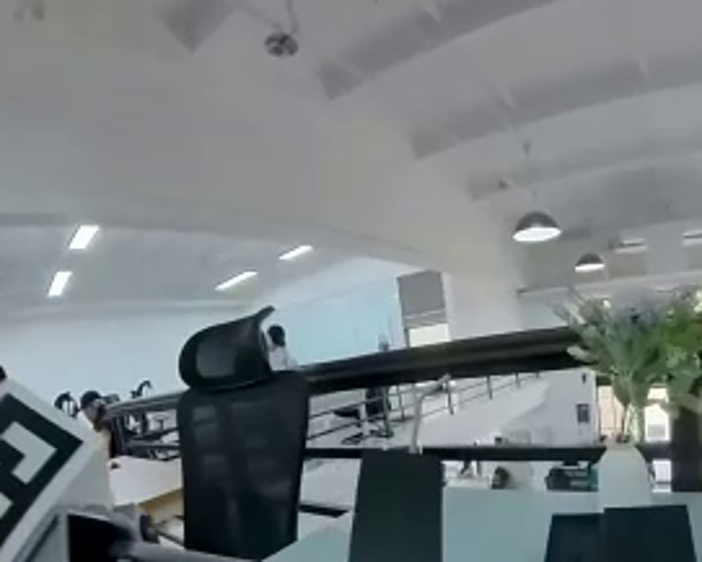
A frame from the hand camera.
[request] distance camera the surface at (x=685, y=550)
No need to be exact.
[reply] 15 centimeters.
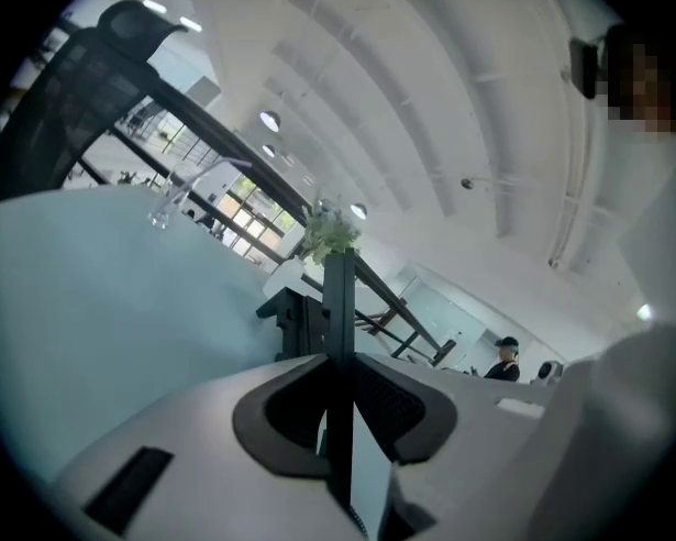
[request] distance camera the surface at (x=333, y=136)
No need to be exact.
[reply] 382 centimeters.
